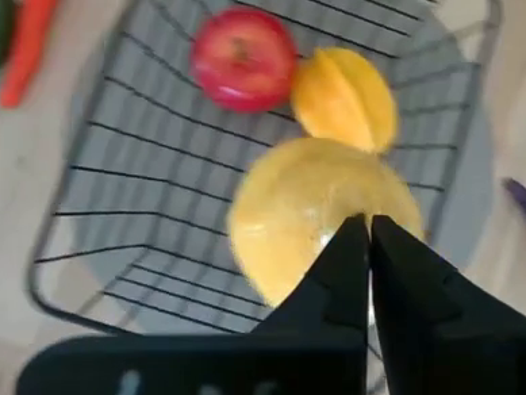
A curtain drawn sideways across the camera's view hides the red tomato at (244,52) sooner than the ribbed yellow fruit at (342,102). Was it drawn from the right or left?
=> Left.
Does a tool sliding straight from the red tomato at (244,52) to the ribbed yellow fruit at (342,102) move toward the image's left edge?
=> No.
